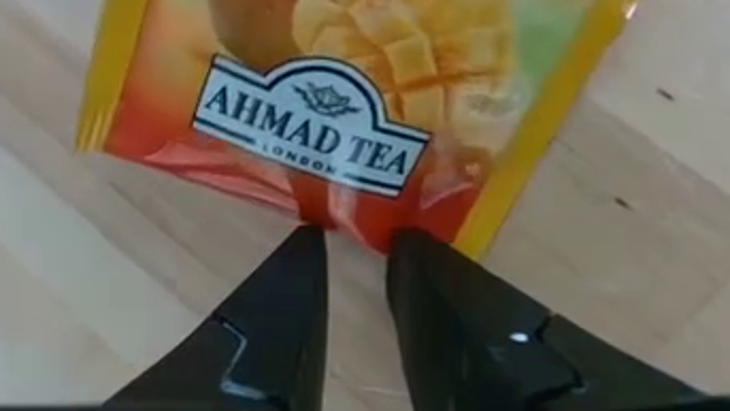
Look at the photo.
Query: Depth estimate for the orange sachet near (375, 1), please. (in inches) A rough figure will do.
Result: 4
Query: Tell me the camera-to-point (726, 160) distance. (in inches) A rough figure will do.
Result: 4
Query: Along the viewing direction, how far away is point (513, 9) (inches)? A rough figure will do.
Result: 4
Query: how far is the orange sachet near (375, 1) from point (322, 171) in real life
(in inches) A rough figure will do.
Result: 1
